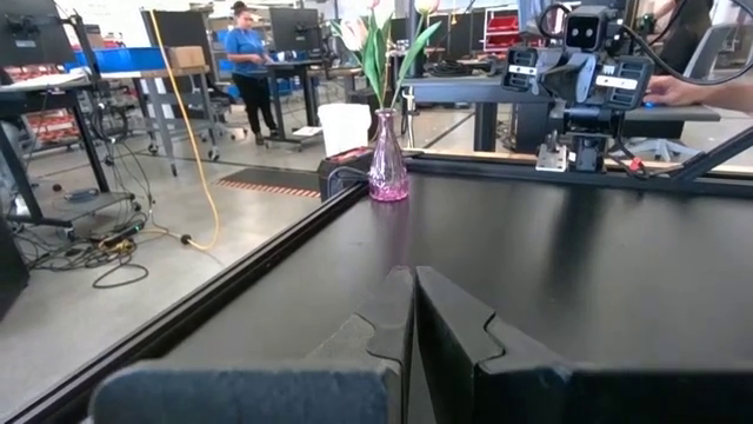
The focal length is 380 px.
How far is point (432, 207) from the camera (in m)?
0.61
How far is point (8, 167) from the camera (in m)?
2.48
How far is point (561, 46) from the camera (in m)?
0.52
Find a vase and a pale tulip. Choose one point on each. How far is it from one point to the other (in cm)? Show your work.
Vase: at (388, 172), depth ≈ 61.2 cm
Pale tulip: at (354, 30), depth ≈ 50.3 cm
Difference in the image plane ≈ 18.4 cm
Depth difference = 61.2 − 50.3 = 10.9 cm
Straight-line distance = √(difference in the image plane² + depth difference²) = √(18.4² + 10.9²) = 21.4 cm
